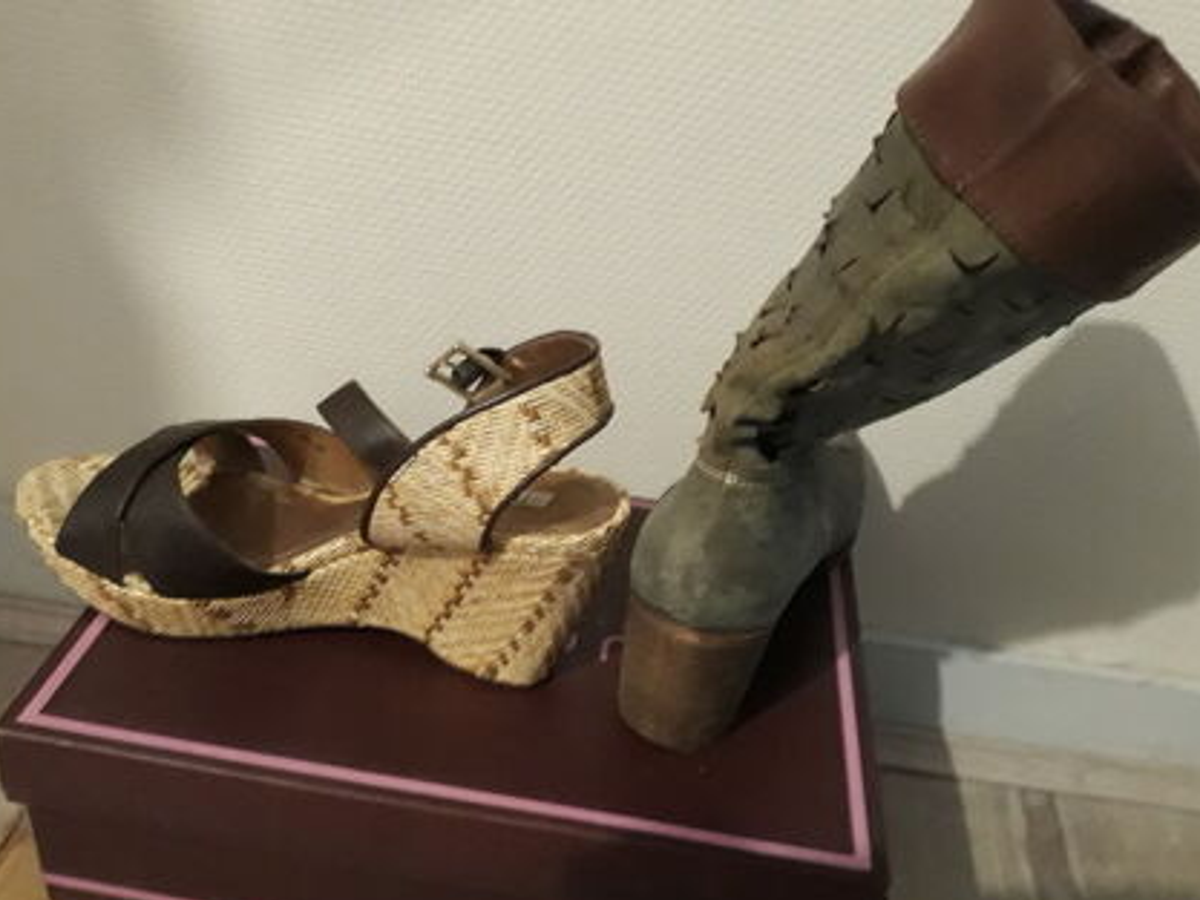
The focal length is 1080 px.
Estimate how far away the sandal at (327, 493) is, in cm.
41.8
